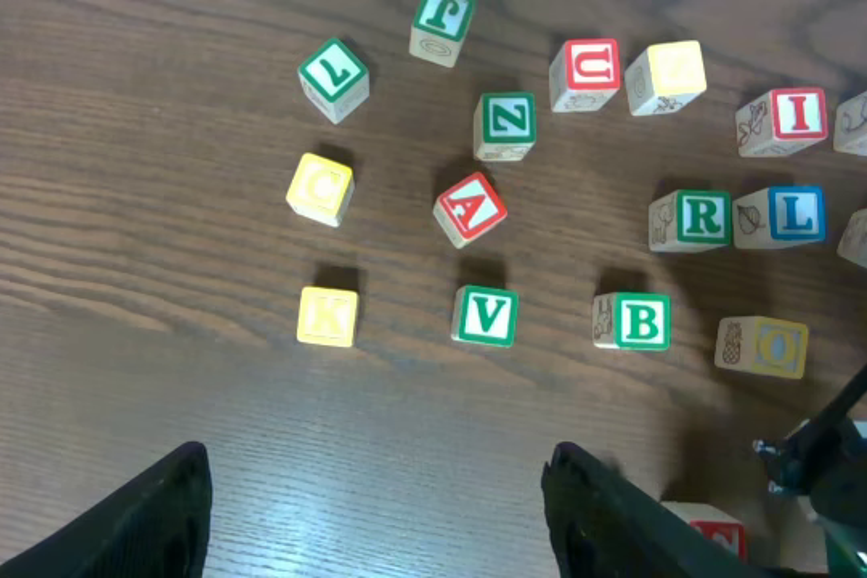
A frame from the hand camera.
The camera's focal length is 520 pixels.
<question>In the photo, does the yellow cube at (321, 191) appear to the left of the hand?</question>
<answer>Yes.</answer>
<question>Given the gripper's current pointing direction, how far ahead of the fingertips is the yellow cube at (321, 191)? (Unit: inches)</question>
<answer>8.3 inches.</answer>
<question>With respect to the gripper, is the yellow block at (328, 310) located on the left or on the right?</question>
<answer>Left.</answer>
<question>How far in front of the end effector tip, along its axis, is the small wooden cube at (760, 344)? (Unit: inches)</question>
<answer>6.6 inches.</answer>
<question>Should the end effector go left or right so it's aligned with the small wooden cube at (760, 344)?</question>
<answer>Right.</answer>
<question>how much further does the gripper need to advance to be level with the red-lettered cube at (471, 211)
(Unit: inches)</question>
<answer>8.1 inches.</answer>
